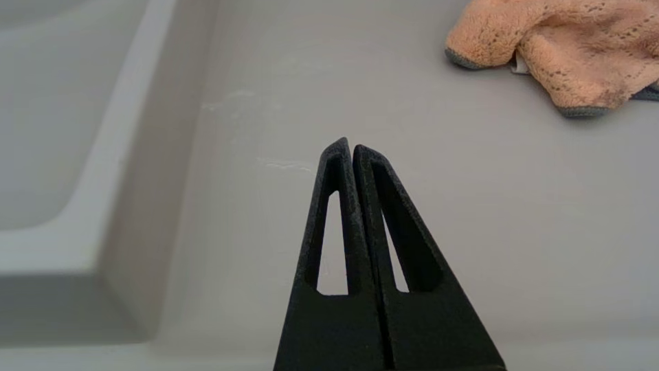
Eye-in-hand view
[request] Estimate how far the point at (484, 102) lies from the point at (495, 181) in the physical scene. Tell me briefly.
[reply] About 5.8 cm.
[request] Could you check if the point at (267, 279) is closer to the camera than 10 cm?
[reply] no
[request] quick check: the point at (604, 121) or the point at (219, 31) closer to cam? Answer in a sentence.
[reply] The point at (604, 121) is the nearer one.
